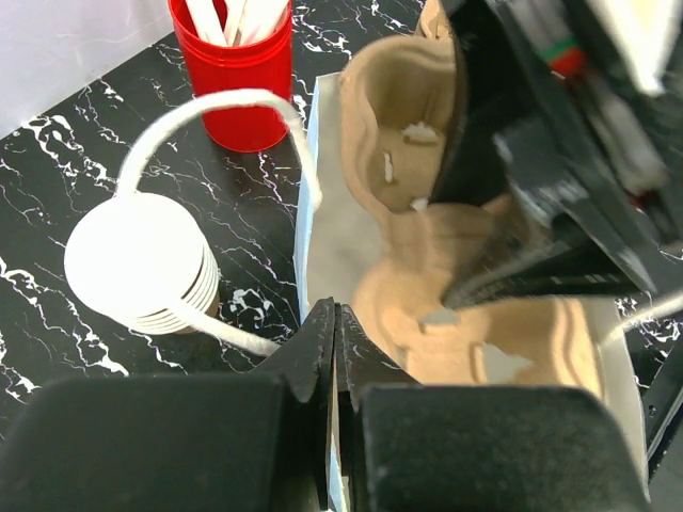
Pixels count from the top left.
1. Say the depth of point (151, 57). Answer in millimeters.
511
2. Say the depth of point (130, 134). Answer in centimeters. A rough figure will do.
47
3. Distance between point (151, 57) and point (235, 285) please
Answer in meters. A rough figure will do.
0.32
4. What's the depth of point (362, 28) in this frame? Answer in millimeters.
565
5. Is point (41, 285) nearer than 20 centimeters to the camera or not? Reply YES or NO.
NO
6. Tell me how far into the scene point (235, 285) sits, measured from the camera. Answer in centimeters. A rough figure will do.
43
